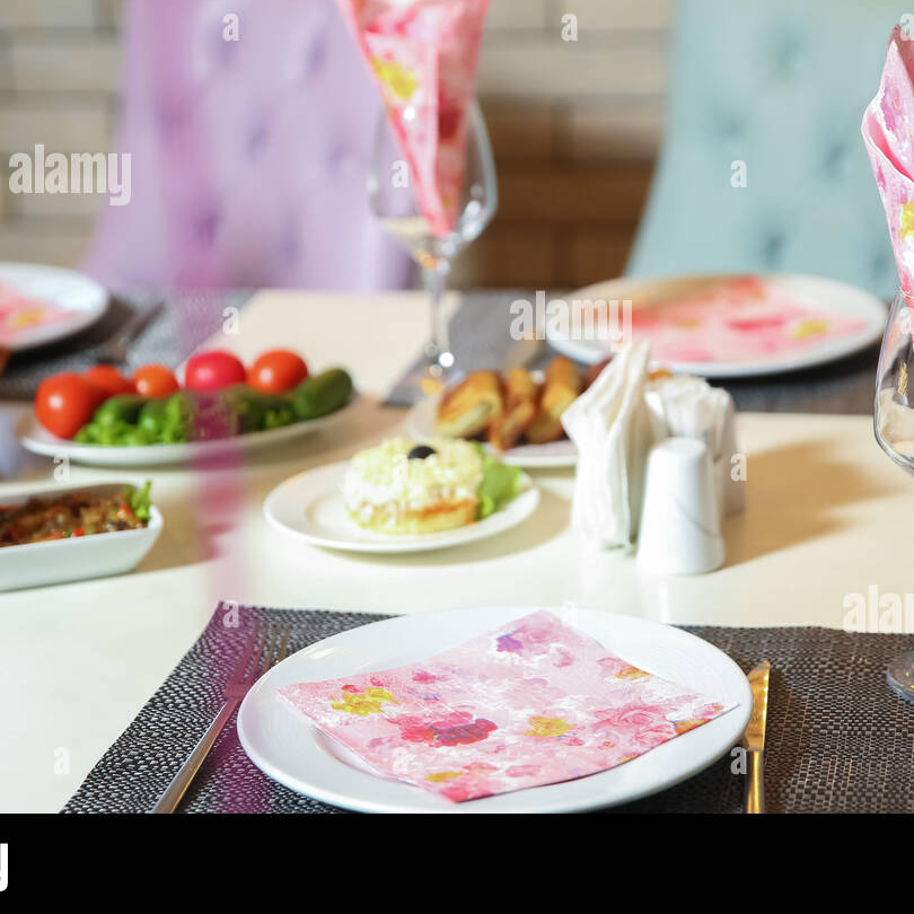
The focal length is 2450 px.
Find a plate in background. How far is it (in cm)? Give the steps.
Pixel: (713, 330)
Opposite edges: (546, 327), (884, 322)
Size in the image = √((884 - 546)² + (327 - 322)²) = 338 px
Actual size ≈ 26.9 cm
Depth = focal length × actual size / size in the image = 2450 × 26.9 / 338 = 195.0 cm
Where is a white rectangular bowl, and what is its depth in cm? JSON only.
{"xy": [38, 553], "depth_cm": 142.8}
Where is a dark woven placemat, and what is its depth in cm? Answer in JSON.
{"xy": [803, 729], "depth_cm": 124.2}
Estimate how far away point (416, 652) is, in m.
1.309
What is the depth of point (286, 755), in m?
1.183
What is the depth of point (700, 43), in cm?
251.9
